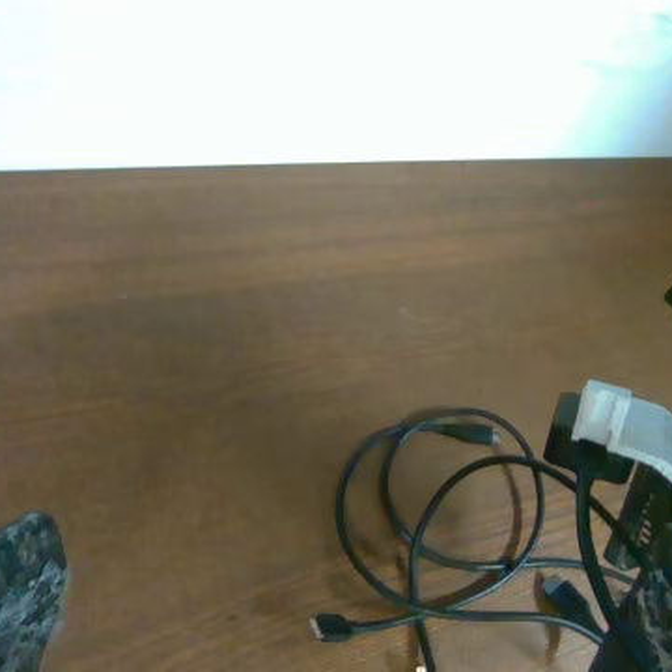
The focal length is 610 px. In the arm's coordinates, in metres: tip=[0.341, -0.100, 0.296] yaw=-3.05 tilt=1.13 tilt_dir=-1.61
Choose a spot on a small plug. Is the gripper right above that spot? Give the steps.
Small plug: pixel (331, 626)
Spot straight below the gripper: below the image
Error right in the image ≈ 0.062 m
Error up in the image ≈ 0.054 m
Image right, in the arm's axes = (cos(yaw), sin(yaw)) = (cos(-3.05), sin(-3.05)) = (-0.996, -0.091)
Image up, in the arm's axes = (-sin(yaw), cos(yaw)) = (0.091, -0.996)
Move = error right × image right + error up × image up = 0.062 × (-0.996, -0.091) + 0.054 × (0.091, -0.996) = (-0.057, -0.059) m
Goal = tip + move = (0.341, -0.100) + (-0.057, -0.059) = (0.284, -0.159) m
Length of the move = √((-0.057)² + (-0.059)²) = 0.082 m
Lined up (within 0.02 m)? 0.082 ≥ 0.02, so no
